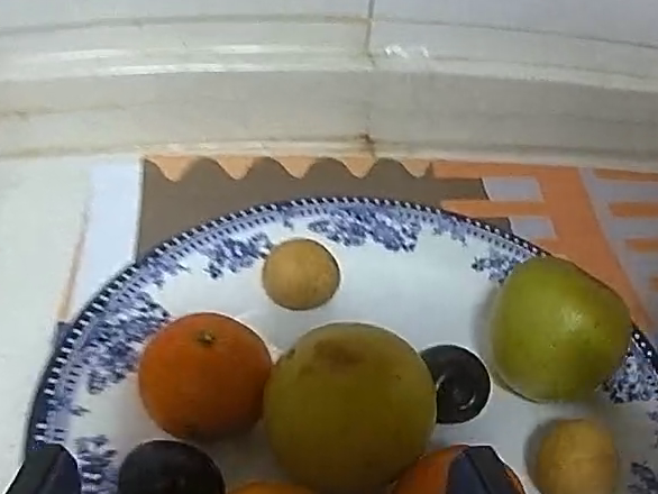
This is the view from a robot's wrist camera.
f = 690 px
If the green fruit @ [560, 330] slid steadily leftward across the picture while the small tan fruit @ [299, 270] stayed put, would their side-to-side gap shrink at first?
A. no
B. yes
Answer: B. yes
Which of the small tan fruit @ [299, 270] or the green fruit @ [560, 330] would come nearer the other if slid rightward in the camera's view?
A. the green fruit
B. the small tan fruit
Answer: B. the small tan fruit
